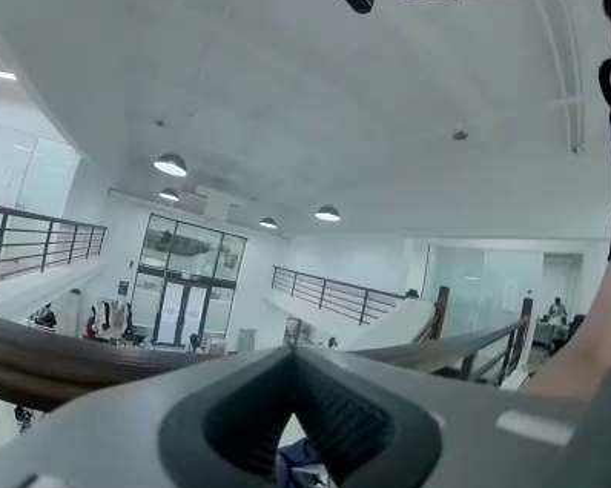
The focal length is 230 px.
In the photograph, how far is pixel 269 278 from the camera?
333.38 inches

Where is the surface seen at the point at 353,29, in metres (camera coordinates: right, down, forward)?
(0.511, -2.142, 1.806)

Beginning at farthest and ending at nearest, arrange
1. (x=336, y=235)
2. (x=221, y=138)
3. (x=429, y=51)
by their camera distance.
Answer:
(x=336, y=235)
(x=221, y=138)
(x=429, y=51)

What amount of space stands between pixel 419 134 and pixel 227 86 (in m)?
2.955

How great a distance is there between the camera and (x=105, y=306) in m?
5.033

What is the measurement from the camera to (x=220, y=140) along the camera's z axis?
4302 mm

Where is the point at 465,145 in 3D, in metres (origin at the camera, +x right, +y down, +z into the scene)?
(2.510, -1.520, 3.068)

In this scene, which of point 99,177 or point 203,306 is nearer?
point 99,177

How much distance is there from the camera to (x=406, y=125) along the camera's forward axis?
10.044ft

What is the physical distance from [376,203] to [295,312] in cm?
386.0

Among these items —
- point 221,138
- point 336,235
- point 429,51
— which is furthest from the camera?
point 336,235

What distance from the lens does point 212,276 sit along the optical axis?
7.435m

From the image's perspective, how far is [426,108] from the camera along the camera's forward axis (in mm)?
2625

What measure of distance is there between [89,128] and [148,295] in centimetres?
520.1

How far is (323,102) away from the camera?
9.748ft

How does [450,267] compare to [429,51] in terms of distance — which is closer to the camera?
[429,51]

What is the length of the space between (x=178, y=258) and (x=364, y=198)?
5.739 metres

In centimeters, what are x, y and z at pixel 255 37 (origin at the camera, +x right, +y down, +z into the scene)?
(-53.6, -232.5, 204.5)

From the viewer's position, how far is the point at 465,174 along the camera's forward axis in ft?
11.155

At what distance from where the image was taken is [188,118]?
366.1 centimetres

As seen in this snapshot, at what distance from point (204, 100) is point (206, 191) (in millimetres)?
2616

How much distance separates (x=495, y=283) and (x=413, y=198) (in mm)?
2677
